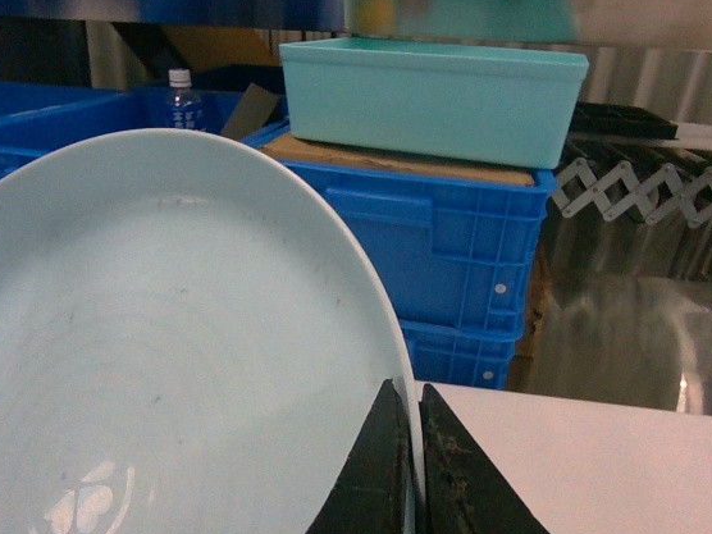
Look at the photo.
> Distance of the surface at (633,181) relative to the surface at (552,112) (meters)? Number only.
1.001
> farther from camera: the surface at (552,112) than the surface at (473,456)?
Yes.
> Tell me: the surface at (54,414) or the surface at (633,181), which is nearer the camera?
surface at (54,414)
